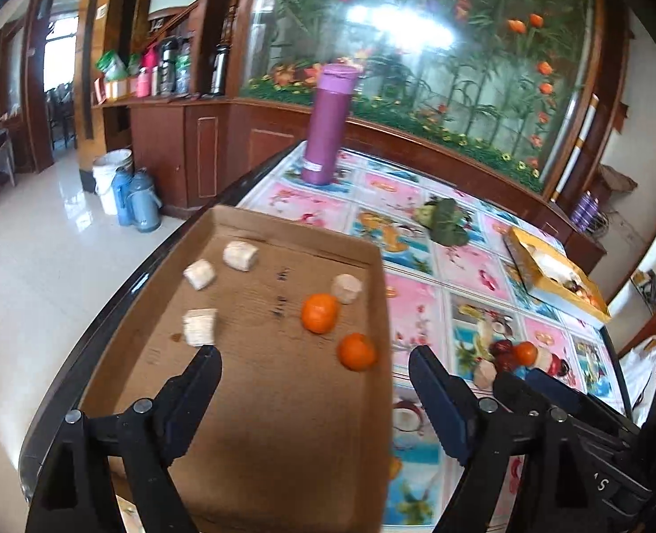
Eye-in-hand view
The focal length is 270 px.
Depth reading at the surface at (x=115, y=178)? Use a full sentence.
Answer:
The surface at (x=115, y=178) is at a depth of 1164 millimetres.
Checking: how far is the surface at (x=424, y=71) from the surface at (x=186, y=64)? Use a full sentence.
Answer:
The segment joining the surface at (x=424, y=71) and the surface at (x=186, y=64) has a length of 1256 millimetres.
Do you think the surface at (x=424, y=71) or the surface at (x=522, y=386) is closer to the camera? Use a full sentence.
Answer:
Checking the surface at (x=424, y=71) against the surface at (x=522, y=386), the one with less depth is the surface at (x=522, y=386).
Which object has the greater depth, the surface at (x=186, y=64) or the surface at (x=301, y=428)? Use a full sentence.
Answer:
Between the surface at (x=186, y=64) and the surface at (x=301, y=428), the greater distance from the camera belongs to the surface at (x=186, y=64).
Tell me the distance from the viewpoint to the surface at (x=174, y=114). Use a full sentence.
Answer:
In this image, the depth of the surface at (x=174, y=114) is roughly 1064 millimetres.
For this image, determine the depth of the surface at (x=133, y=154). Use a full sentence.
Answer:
From the lens, the surface at (x=133, y=154) is about 1243 millimetres away.
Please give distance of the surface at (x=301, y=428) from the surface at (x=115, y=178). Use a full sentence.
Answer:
The vector from the surface at (x=301, y=428) to the surface at (x=115, y=178) has a length of 1676 millimetres.
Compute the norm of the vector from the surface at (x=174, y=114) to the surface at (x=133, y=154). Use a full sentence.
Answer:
The actual distance between the surface at (x=174, y=114) and the surface at (x=133, y=154) is close to 447 millimetres.
